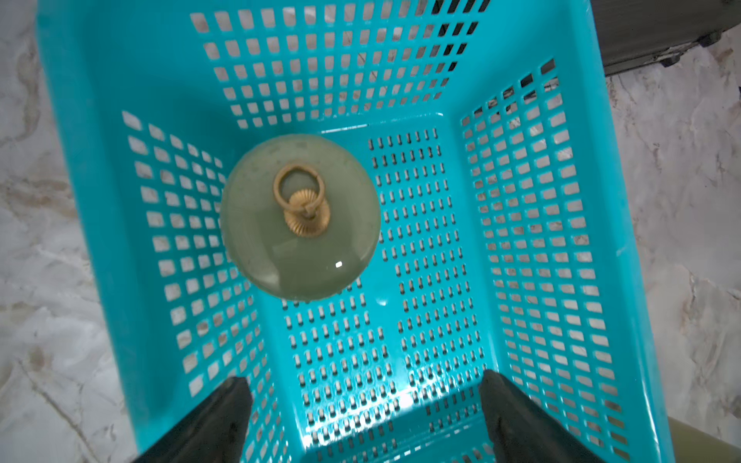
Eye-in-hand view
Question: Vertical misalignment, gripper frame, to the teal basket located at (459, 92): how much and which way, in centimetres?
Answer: 9.3 centimeters up.

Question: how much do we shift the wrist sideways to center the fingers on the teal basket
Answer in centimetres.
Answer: 7.4 centimeters to the right.

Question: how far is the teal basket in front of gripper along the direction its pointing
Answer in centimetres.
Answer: 17.3 centimeters.

